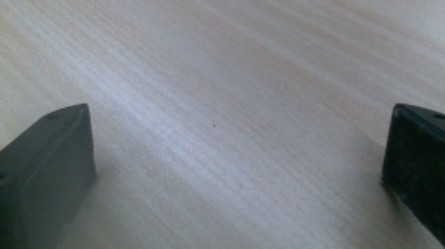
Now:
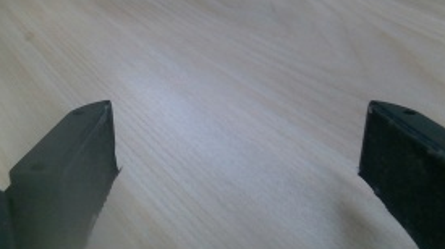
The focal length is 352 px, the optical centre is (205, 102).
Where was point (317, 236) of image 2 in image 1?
[197, 54]
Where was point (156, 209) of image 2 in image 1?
[37, 38]
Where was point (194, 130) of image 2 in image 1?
out of view
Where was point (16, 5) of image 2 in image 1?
out of view
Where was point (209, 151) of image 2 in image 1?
out of view
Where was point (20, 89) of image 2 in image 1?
out of view
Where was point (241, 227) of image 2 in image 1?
[124, 49]
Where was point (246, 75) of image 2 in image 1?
out of view
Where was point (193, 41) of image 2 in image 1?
out of view
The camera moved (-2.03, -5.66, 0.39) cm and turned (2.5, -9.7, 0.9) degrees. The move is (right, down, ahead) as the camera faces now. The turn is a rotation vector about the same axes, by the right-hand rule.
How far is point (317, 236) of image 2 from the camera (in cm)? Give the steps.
Same point in image 1: (197, 54)
Lens distortion: small
Corrected for the turn = (197, 54) rotated by (-2.5, 9.7, -0.9) degrees = (256, 69)
Disparity in y = 69 − 236 = -167 px
Pixels from centre = 69 − 102 = -33 px
Depth = (focal length × move down − pixels from centre × move ahead) / disparity = (352 × (-5.66) − (-33) × 0.39) / (-167) = (-1992.32 − (-12.87)) / (-167) = -1979.45 / (-167) = 11.9 cm
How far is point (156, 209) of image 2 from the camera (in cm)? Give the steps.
Same point in image 1: (37, 38)
Lens distortion: small
Corrected for the turn = (37, 38) rotated by (-2.5, 9.7, -0.9) degrees = (105, 59)
Disparity in y = 59 − 209 = -150 px
Pixels from centre = 59 − 102 = -43 px
Depth = (focal length × move down − pixels from centre × move ahead) / disparity = (352 × (-5.66) − (-43) × 0.39) / (-150) = (-1992.32 − (-16.77)) / (-150) = -1975.55 / (-150) = 13.2 cm
